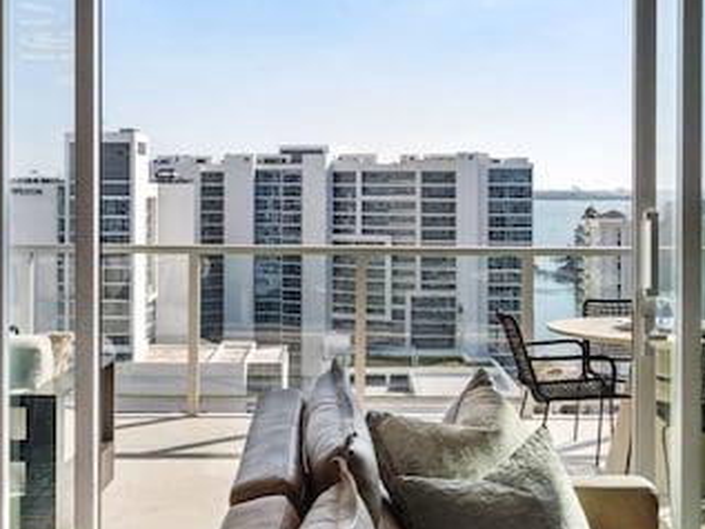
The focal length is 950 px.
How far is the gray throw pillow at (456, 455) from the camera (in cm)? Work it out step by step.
Opposite edges: (371, 438), (524, 438)
Actual size: about 31.9 cm
Size in pixels = 524 - 371 = 153 px
Distance from the camera = focal length * actual size / size in pixels = 950 * 31.9 / 153 = 198.1 cm
